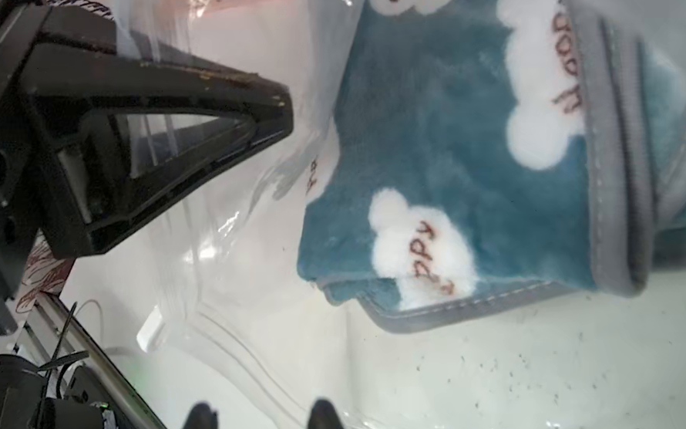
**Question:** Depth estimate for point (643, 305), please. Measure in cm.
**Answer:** In camera coordinates, point (643, 305) has a depth of 26.6 centimeters.

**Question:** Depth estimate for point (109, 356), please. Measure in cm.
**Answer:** In camera coordinates, point (109, 356) has a depth of 52.2 centimeters.

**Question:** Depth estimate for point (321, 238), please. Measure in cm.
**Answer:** In camera coordinates, point (321, 238) has a depth of 29.0 centimeters.

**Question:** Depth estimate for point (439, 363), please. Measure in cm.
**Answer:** In camera coordinates, point (439, 363) has a depth of 31.4 centimeters.

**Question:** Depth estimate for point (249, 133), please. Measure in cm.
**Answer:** In camera coordinates, point (249, 133) has a depth of 16.0 centimeters.

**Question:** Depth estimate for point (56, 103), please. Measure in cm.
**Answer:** In camera coordinates, point (56, 103) has a depth of 12.5 centimeters.

